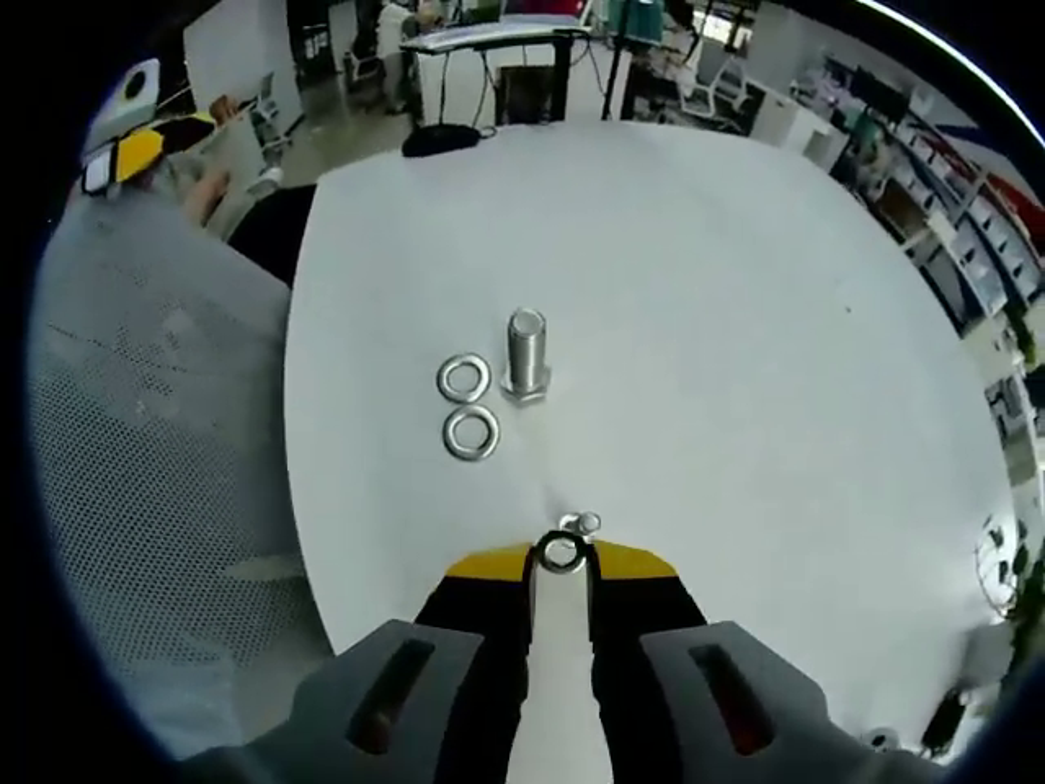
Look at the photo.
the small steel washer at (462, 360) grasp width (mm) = 36
